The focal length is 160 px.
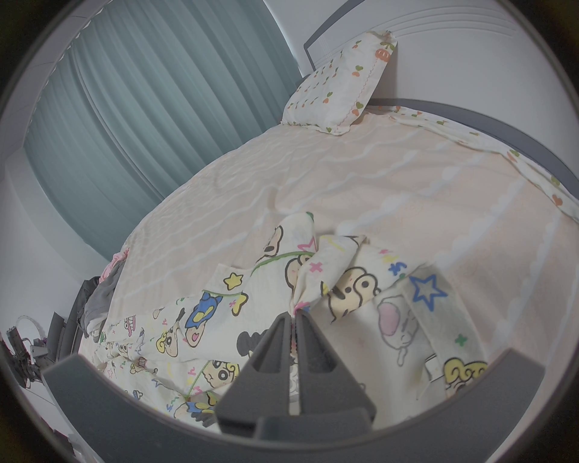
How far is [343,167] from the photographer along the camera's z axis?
0.24 m

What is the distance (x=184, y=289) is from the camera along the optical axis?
201 millimetres

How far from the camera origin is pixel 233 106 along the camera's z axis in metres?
1.03

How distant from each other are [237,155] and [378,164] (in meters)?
0.75

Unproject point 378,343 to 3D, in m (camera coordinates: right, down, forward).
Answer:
(0.053, 0.065, 0.072)

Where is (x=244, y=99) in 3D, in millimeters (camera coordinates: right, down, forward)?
(-366, -1090, 1024)

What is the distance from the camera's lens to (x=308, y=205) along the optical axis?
0.662 feet

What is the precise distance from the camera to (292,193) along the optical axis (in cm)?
23.5

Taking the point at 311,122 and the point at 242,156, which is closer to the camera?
the point at 311,122

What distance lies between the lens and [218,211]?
0.34 meters

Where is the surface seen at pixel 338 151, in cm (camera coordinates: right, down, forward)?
(9.9, -16.1, 28.6)

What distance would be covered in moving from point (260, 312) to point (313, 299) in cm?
3.8

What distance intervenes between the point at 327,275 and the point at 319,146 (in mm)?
340

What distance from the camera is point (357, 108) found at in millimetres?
358

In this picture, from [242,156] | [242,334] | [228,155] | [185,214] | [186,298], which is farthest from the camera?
[228,155]

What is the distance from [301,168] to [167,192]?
161.4 cm

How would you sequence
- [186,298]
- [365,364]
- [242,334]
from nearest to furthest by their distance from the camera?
[365,364]
[242,334]
[186,298]

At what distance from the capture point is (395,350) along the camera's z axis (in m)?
0.07

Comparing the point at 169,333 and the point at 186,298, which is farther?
the point at 186,298

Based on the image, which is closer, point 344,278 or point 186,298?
point 344,278

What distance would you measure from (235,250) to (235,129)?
1.37 m

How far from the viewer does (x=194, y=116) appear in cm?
98.5

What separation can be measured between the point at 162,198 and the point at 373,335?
1.83 metres
